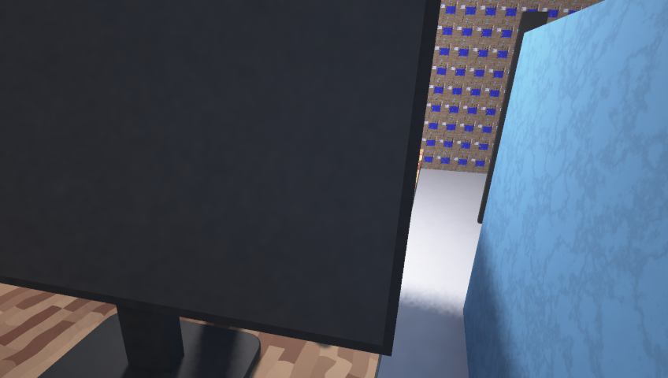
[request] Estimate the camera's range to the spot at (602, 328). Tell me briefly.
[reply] About 50.1 centimetres.
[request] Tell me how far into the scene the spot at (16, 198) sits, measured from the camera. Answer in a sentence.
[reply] It's 32.8 centimetres away.
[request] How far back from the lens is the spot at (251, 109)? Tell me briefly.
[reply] About 25.3 centimetres.
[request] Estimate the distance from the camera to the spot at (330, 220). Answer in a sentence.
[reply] The depth is 27.2 centimetres.
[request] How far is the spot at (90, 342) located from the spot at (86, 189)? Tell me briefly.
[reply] approx 23.2 centimetres
